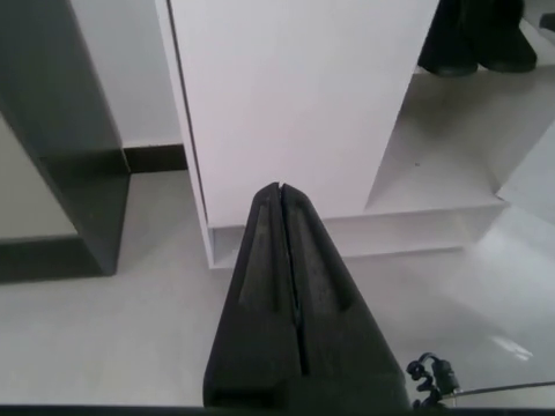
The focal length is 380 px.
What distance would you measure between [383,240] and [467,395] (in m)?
0.269

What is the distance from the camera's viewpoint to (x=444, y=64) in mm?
464

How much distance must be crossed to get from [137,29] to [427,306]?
66.1 cm

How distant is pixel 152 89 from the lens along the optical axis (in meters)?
0.670

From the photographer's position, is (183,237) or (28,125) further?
(183,237)

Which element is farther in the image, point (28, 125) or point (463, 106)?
point (463, 106)

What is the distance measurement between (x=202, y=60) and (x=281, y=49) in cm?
7.6

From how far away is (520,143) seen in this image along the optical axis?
22.13 inches

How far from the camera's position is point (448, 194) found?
624mm

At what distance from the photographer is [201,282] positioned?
654 millimetres

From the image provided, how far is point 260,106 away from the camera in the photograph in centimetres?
41.3

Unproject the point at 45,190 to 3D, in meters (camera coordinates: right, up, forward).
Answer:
(-0.291, 0.023, 0.455)

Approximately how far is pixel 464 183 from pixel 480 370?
29.4cm

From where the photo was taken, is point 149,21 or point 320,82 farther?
point 149,21

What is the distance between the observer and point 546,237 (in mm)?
758

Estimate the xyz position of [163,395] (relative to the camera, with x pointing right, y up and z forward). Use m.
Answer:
(-0.170, -0.279, 0.547)

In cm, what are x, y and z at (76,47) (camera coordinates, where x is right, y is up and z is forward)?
(-30.5, 24.3, 55.5)

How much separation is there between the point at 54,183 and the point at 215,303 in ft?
1.033

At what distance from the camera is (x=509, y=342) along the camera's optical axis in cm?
63.9

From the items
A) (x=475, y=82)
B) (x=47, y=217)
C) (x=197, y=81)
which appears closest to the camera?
(x=197, y=81)

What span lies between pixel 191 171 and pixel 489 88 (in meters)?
0.491

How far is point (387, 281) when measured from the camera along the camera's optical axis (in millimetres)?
685

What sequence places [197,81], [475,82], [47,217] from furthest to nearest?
[475,82] → [47,217] → [197,81]
